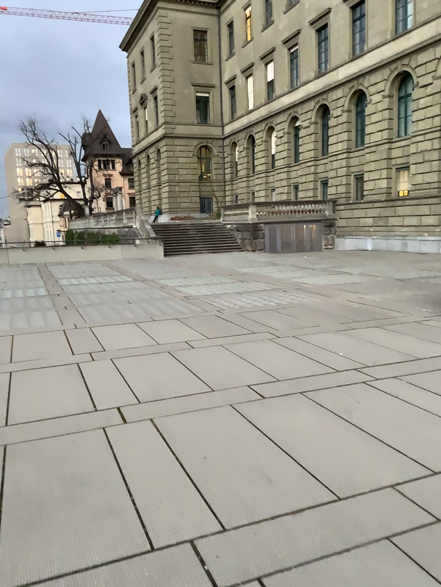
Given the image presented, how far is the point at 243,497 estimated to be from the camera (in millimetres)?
2934

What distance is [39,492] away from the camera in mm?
3029

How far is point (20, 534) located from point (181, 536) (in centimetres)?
87

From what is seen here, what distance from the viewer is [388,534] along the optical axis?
2.56m

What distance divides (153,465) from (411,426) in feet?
6.79

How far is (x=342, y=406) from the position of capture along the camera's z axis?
4352mm

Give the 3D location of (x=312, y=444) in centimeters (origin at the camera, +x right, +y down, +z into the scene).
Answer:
(69, 117, 362)

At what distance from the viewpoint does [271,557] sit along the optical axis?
239 centimetres

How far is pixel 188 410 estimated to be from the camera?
4.33 meters

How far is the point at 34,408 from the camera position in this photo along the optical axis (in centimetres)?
444

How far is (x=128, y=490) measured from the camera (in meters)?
3.04

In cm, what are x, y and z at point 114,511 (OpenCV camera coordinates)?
(-61, 130, 282)

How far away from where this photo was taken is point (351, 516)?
2725 mm

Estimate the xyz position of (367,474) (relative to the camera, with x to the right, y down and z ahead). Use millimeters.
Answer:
(964, 1225, 3178)

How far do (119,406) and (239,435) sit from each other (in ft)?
4.13
